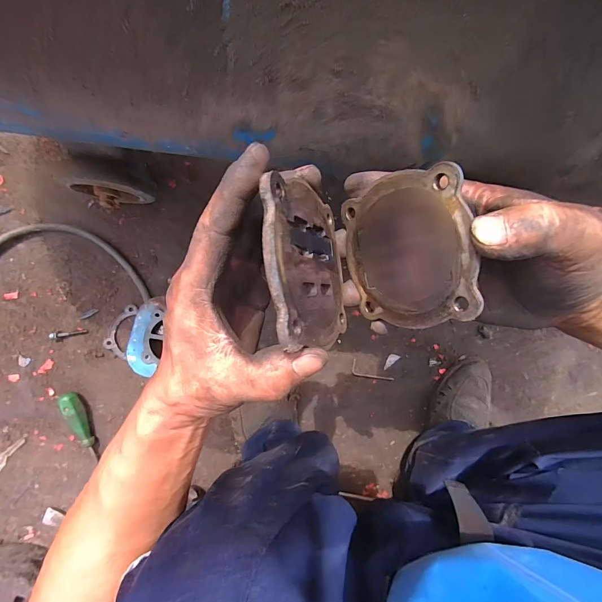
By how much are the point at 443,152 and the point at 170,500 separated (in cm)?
33.9

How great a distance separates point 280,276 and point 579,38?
237mm

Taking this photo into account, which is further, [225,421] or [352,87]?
[225,421]

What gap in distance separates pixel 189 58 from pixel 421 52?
0.453 ft

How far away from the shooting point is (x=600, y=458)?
253 millimetres

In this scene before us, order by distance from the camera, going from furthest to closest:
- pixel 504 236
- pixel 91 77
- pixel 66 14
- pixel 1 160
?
pixel 1 160
pixel 91 77
pixel 66 14
pixel 504 236

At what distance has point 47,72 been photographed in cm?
20.7

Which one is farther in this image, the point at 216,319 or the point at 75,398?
the point at 75,398

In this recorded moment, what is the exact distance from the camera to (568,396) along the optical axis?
64.6 cm

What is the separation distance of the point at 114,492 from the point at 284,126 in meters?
0.28

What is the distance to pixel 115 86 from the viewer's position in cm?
21.5

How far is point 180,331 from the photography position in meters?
0.17

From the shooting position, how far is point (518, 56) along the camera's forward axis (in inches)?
8.02

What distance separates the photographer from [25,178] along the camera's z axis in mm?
496

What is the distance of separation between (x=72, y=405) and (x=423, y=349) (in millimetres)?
579

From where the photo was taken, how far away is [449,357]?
610 millimetres

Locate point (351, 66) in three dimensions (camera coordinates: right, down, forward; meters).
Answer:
(0.031, -0.144, 0.204)

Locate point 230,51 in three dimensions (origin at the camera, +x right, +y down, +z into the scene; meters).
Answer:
(-0.042, -0.147, 0.195)

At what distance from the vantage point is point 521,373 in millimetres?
627

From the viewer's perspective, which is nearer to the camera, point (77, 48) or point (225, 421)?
point (77, 48)

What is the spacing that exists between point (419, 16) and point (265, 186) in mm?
144

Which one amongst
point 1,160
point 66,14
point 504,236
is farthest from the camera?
point 1,160

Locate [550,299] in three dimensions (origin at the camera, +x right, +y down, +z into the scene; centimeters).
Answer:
(14.0, -0.1, 18.6)
